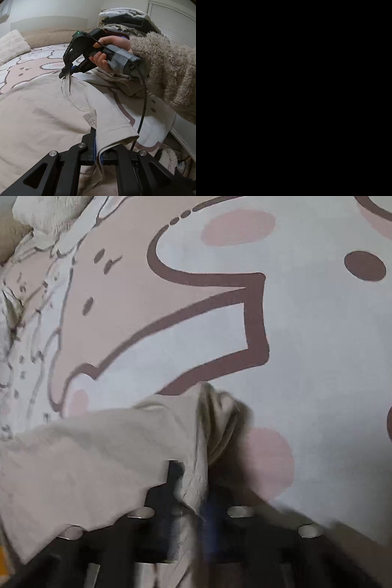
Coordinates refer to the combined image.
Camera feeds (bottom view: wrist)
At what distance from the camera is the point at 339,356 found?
0.094 metres

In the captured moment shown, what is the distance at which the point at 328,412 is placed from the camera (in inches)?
3.71

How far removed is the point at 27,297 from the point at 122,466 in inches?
25.45

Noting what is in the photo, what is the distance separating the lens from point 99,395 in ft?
0.651

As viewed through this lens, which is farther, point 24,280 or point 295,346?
point 24,280

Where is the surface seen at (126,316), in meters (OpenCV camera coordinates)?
(-0.061, -0.069, 0.192)

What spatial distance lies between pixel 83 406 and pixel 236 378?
164 mm

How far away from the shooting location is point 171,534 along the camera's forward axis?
6.8cm

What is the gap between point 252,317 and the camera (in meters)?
0.124

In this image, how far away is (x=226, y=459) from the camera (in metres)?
0.120

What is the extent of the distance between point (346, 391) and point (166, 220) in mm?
226

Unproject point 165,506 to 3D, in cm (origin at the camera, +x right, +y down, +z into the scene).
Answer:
(-1.2, 4.5, 8.1)

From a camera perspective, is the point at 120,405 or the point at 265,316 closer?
the point at 265,316

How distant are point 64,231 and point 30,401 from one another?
46.8 cm

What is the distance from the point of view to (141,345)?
17.3 centimetres

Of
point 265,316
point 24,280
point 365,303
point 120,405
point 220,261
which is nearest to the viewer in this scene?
point 365,303

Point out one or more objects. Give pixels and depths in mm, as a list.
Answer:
- shirt (97, 463): 179 mm
- bed cover (317, 347): 101 mm
- crumpled white garment (0, 321): 503 mm

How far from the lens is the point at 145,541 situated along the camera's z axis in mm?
65
